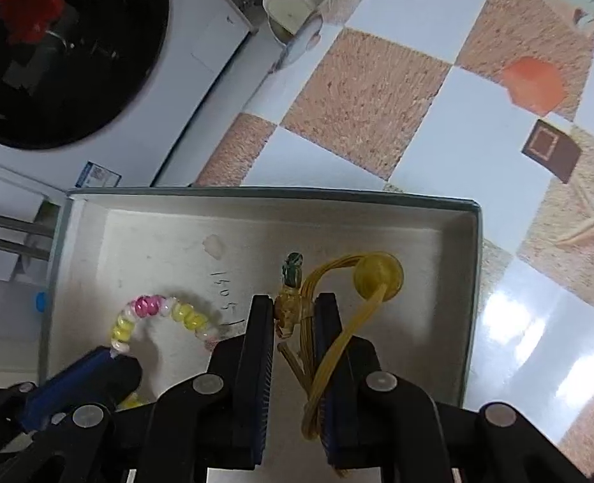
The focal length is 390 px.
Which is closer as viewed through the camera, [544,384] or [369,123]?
[544,384]

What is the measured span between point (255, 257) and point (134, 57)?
72.2 cm

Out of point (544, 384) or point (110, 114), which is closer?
point (544, 384)

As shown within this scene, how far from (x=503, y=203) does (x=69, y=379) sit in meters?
0.20

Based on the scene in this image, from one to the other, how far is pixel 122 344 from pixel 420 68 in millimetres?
191

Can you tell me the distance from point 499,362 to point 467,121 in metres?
0.10

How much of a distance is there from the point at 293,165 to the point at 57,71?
657mm

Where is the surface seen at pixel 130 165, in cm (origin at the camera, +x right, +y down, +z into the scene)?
(-39.3, -17.3, 85.5)

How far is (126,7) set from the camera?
614 mm

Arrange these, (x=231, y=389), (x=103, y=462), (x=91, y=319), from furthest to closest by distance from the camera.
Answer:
(x=91, y=319)
(x=231, y=389)
(x=103, y=462)

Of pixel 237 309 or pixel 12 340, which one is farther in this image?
pixel 12 340

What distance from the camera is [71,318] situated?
0.20 metres

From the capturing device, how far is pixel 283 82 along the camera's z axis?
19.7 centimetres

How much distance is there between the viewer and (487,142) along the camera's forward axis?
0.493 feet

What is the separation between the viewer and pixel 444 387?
133 millimetres

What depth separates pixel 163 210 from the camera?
0.655 feet

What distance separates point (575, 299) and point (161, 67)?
2.849 ft

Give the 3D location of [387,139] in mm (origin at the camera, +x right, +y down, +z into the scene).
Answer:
(41, -45, 168)

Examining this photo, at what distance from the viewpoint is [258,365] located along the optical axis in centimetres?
8.7

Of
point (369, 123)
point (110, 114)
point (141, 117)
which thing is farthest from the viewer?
point (141, 117)

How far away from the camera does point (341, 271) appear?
160 millimetres

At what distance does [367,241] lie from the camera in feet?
0.52

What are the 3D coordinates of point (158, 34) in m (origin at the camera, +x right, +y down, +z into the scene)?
(-0.295, -0.433, 0.711)
